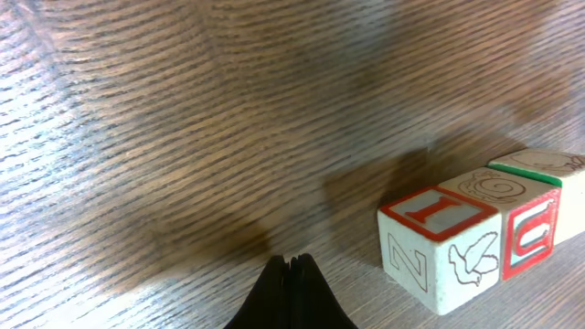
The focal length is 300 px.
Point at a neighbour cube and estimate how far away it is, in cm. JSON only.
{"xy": [440, 227], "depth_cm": 9.7}
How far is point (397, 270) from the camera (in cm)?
11.4
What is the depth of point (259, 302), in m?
0.064
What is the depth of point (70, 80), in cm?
7.0
